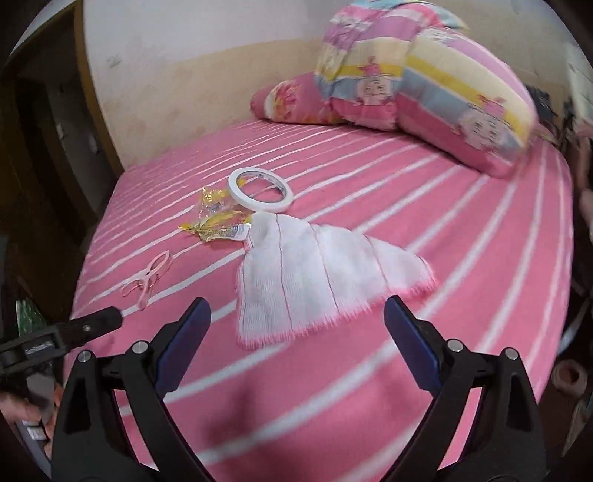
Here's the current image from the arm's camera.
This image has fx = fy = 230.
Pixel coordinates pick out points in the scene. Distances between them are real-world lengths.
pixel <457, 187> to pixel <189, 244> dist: 44.1 cm
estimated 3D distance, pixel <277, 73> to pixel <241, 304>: 178.2 cm
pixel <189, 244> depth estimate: 30.9 cm
